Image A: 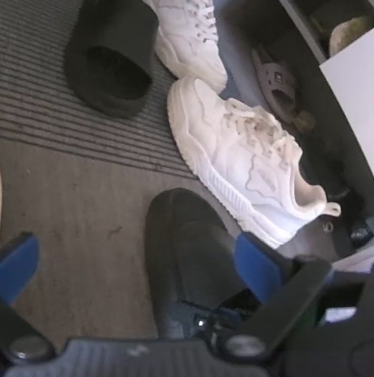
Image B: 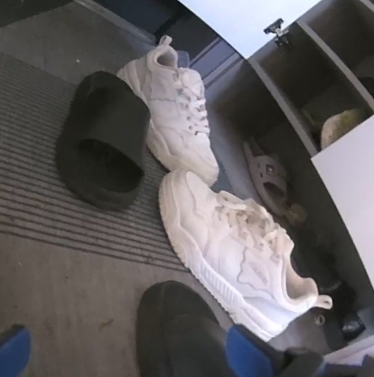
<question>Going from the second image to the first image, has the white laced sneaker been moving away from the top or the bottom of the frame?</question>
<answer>the bottom</answer>
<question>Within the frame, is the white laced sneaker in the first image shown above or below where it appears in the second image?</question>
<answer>above</answer>
